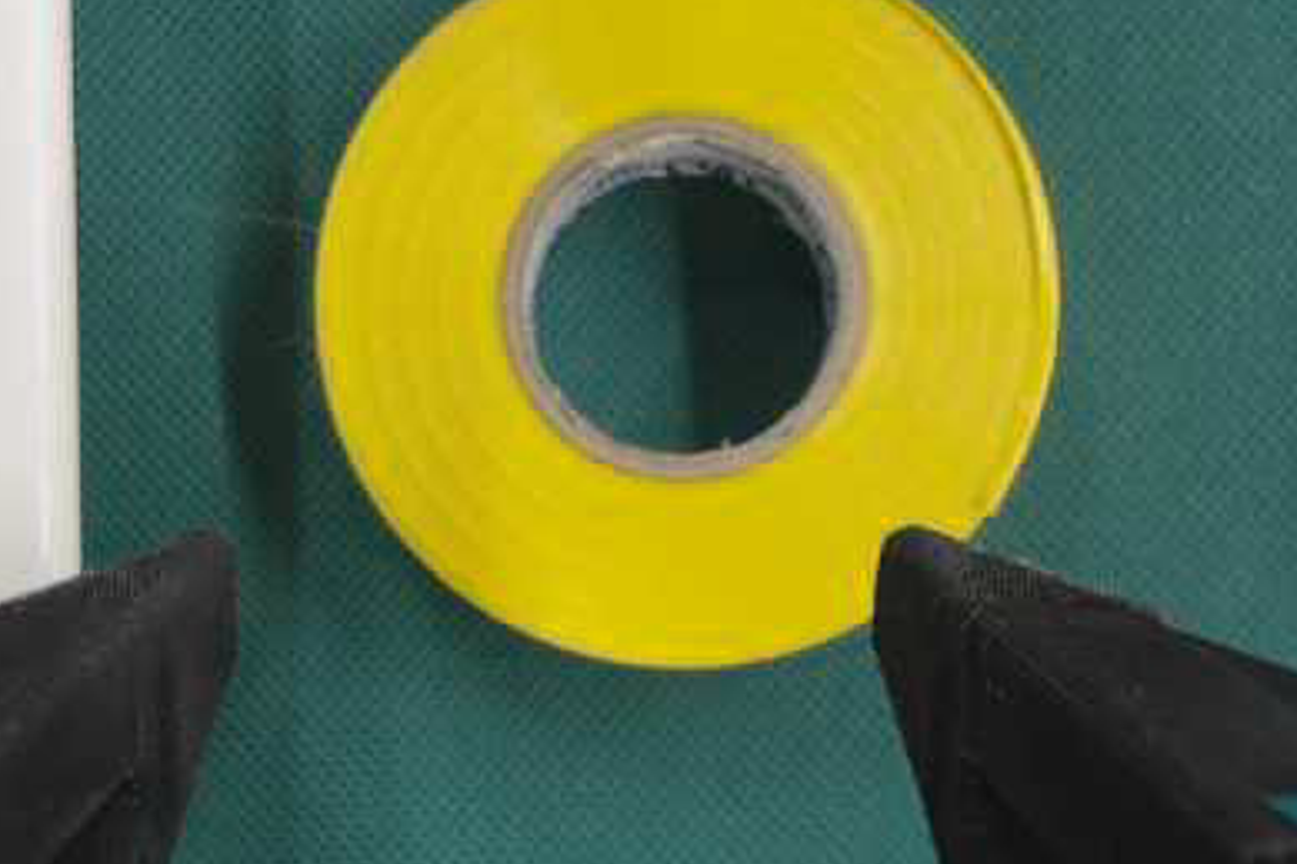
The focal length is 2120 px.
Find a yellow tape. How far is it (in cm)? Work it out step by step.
Location: (651, 51)
Edge pixels: (318, 300), (1055, 300)
Span in pixels = 1055 - 318 = 737 px
Actual span ≈ 7.2 cm
Distance = focal length × actual span / span in pixels = 2120 × 7.2 / 737 = 20.7 cm
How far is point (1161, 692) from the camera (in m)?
0.120
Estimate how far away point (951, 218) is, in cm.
20.7
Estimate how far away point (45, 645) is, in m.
0.131
